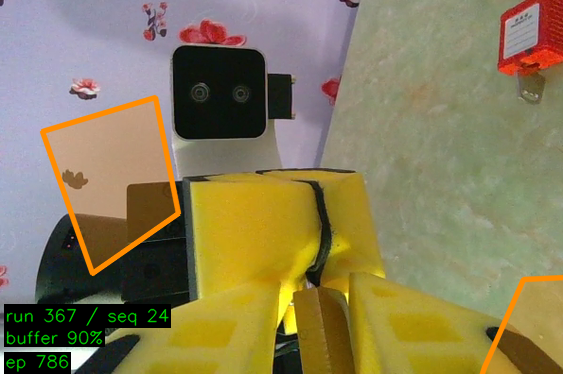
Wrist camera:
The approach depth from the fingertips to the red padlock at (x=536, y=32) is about 173 mm.
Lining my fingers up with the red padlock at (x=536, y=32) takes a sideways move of 146 mm to the right.
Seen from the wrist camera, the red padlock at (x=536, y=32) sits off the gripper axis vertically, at 42 mm up.
